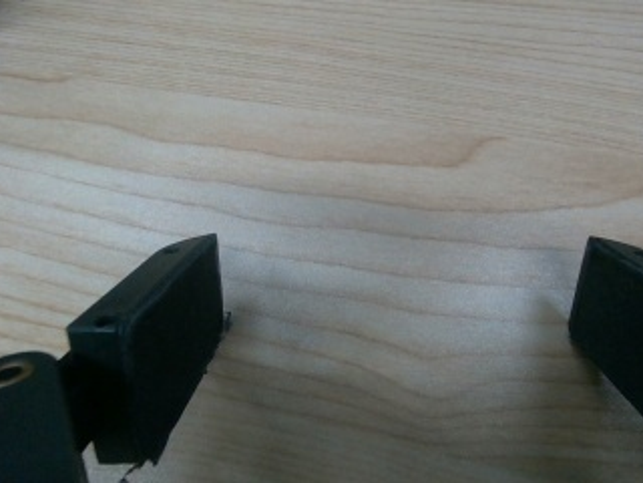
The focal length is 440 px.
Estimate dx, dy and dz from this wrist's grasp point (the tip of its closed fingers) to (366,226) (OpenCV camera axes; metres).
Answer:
(-0.005, -0.010, 0.001)

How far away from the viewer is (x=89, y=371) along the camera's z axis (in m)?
0.063

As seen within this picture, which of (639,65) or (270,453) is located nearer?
(270,453)

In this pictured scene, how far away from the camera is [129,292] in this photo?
0.070 m

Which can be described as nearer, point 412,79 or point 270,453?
point 270,453

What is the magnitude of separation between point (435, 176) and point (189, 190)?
0.067m

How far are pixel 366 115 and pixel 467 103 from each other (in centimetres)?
3.1

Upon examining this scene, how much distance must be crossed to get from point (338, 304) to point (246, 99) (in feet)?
0.236

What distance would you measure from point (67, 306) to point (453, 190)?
10.1 centimetres

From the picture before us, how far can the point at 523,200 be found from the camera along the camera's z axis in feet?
0.370

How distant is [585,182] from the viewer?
11.4 centimetres

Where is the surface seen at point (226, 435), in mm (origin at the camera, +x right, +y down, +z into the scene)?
(-20, 41, 93)

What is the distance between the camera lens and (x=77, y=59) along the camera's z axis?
0.149 meters

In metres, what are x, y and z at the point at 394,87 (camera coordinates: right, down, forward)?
(0.023, -0.048, 0.134)

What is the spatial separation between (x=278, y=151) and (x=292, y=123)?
0.011 meters

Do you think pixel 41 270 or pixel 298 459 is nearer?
pixel 298 459

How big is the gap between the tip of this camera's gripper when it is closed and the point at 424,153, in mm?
35

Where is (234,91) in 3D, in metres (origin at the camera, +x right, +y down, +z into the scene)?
(-0.027, -0.047, 0.138)

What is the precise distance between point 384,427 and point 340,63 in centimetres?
10.9

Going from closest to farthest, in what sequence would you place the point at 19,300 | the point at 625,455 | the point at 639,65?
1. the point at 625,455
2. the point at 19,300
3. the point at 639,65

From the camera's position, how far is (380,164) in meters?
0.121

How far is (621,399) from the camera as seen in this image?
8.9 cm

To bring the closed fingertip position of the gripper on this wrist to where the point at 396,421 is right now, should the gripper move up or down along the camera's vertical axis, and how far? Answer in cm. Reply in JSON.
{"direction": "down", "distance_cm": 3.2}

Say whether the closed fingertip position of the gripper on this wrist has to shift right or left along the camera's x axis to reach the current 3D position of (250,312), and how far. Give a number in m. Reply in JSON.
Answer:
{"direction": "left", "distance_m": 0.034}

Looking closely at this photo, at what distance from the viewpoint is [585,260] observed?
0.081m

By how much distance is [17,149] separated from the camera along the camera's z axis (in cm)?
13.3

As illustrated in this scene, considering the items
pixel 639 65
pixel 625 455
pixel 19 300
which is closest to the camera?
pixel 625 455
